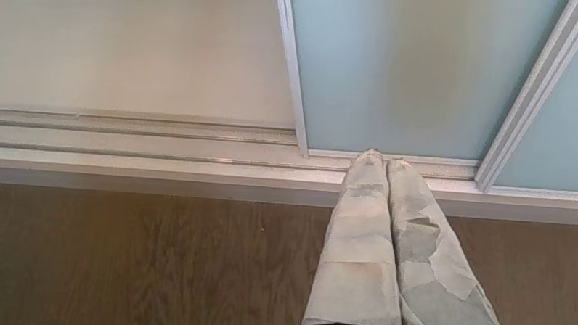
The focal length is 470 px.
(1) How big is the depth gap between point <263, 59> and point <62, 318>? I need it in cm. A rough figure will do. Write numbers in words.
Solution: Twelve centimetres.
(2) How big is the depth gap between point <218, 128> and point <406, 93>? I need it in cm. A rough figure will do. Write numbers in words.
Solution: Twenty-one centimetres.
(3) How big is the depth gap between point <33, 262> and point <323, 107>? I need it in cm. A rough figure will do. Write numbers in words.
Solution: Fourteen centimetres.
(4) Any idea how far point <263, 59> is from the door seen at <409, 43>? I need it in cm. A rough figure will do. Write numbers in words.
Solution: Thirty-eight centimetres.
(5) How far does point <491, 47> lie from the point of view of this shot? I need it in cm. A rough figure will do. Write numbers in words.
Solution: Forty-eight centimetres.
(6) How far is point <218, 128> away from point <491, 47>? I need it in cm. A rough figure will do. Write numbers in words.
Solution: Forty-four centimetres.
(7) Guess how far the door seen at <409, 43> is from the lens. I need it in cm. A rough figure will do. Write numbers in words.
Solution: Forty-nine centimetres.
